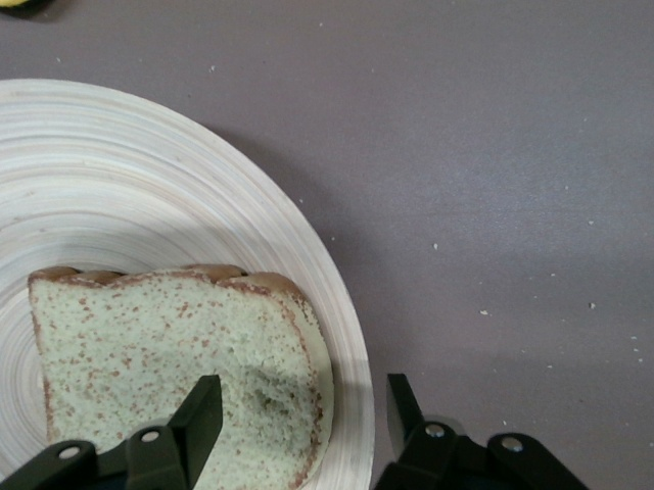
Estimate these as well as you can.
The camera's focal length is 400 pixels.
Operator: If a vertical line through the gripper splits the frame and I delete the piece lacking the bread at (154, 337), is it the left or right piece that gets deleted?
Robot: right
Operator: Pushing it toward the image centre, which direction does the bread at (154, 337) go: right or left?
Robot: right
